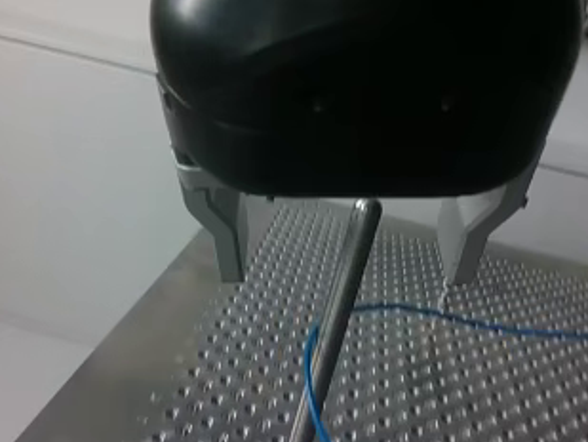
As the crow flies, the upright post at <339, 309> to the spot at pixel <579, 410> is 26.5 cm.
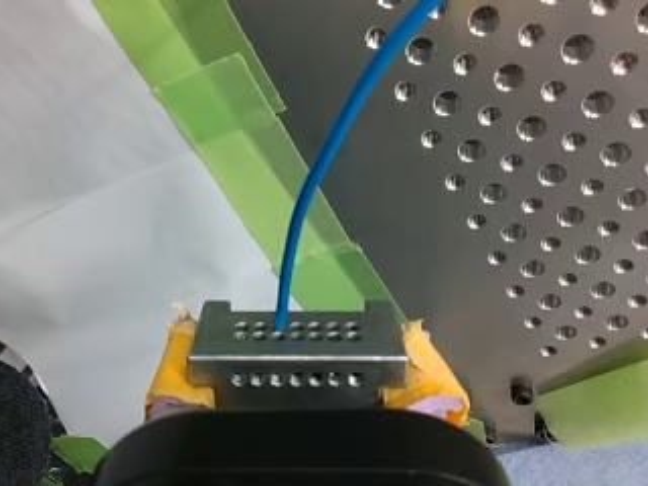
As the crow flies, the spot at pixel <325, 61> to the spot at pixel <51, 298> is 22.9 cm.
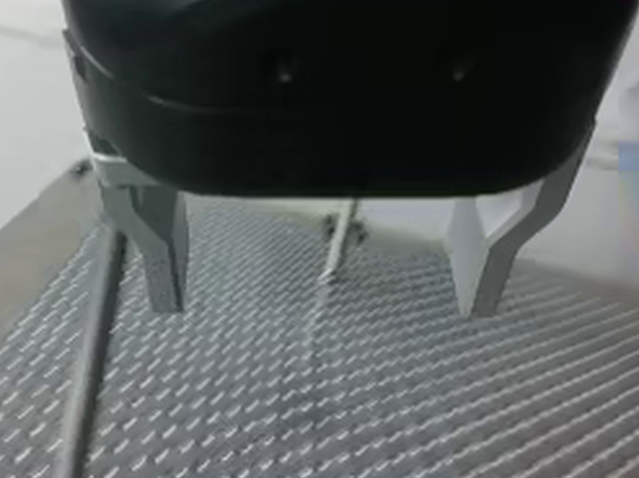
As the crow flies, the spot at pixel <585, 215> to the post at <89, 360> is 108.3 cm.
